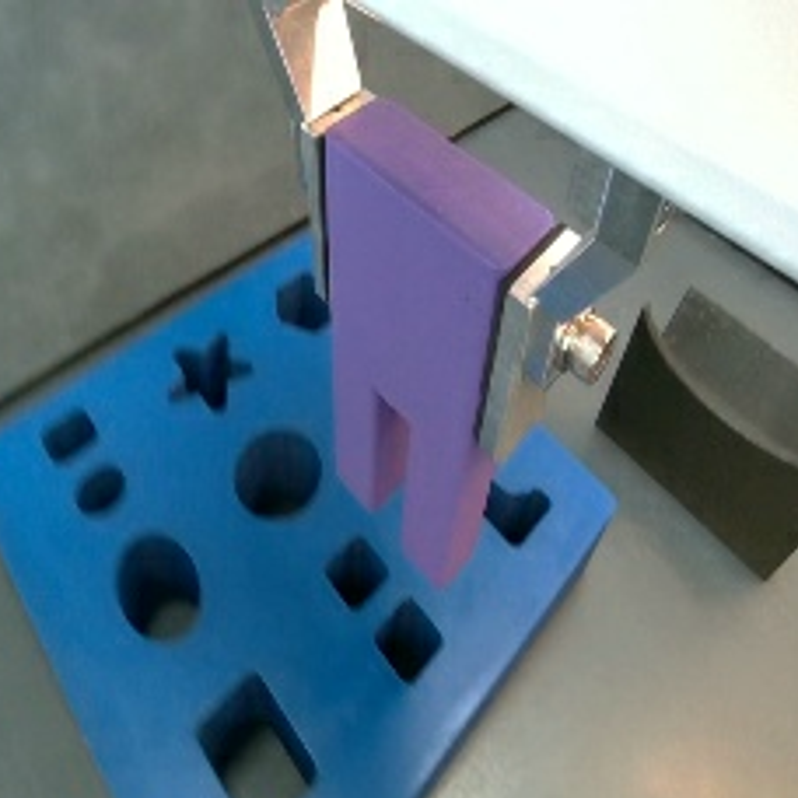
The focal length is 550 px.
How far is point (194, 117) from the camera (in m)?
0.392
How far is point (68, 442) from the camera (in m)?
0.285
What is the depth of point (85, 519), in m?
0.249
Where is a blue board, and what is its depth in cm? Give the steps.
Pixel: (253, 666)
Edges: (37, 410), (456, 744)
Size in pixels = √((456 − 37)² + (744 − 410)²) = 536 px
Physical size ≈ 23.7 cm
Distance from the camera = focal length × physical size / size in pixels = 550 × 23.7 / 536 = 24.3 cm
